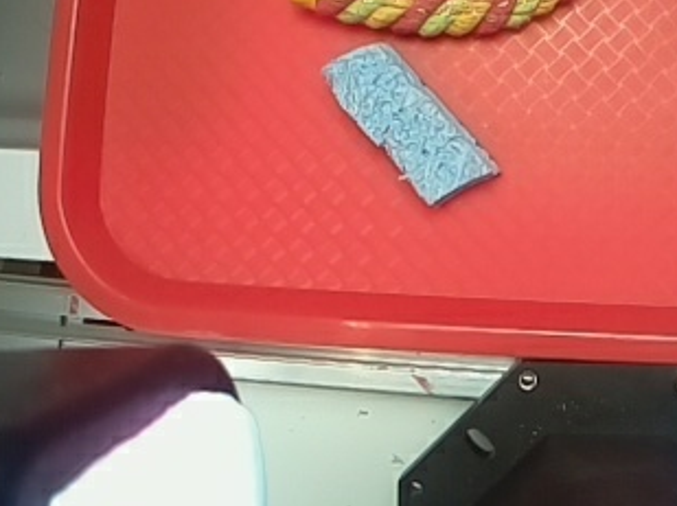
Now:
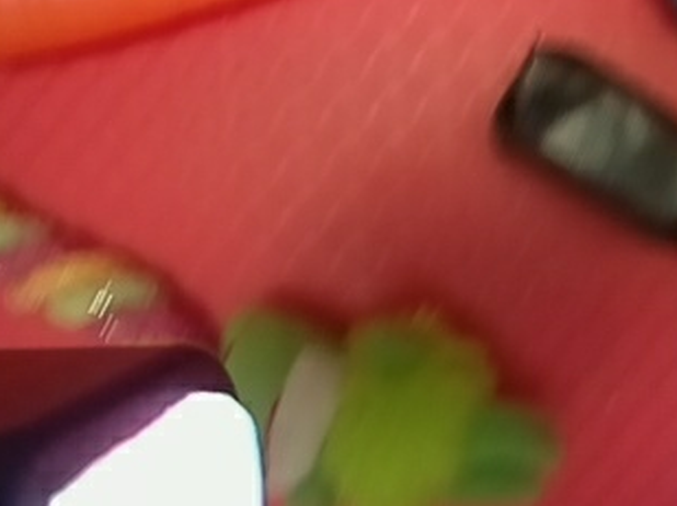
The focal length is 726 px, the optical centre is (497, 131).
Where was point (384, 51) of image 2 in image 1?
out of view
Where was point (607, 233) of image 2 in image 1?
out of view
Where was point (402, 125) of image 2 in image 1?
out of view
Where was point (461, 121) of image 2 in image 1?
out of view
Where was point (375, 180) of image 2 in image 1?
out of view
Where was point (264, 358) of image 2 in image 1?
out of view
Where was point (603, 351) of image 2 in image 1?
out of view
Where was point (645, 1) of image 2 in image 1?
out of view
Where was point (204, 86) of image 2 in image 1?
out of view
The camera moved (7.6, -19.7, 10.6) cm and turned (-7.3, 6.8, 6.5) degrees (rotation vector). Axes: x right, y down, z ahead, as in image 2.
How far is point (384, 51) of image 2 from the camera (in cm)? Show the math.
Match in image 1: out of view, so can't triangulate
Depth ≈ 17.9 cm
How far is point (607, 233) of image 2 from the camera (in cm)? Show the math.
Match in image 1: out of view, so can't triangulate
Depth ≈ 18.4 cm
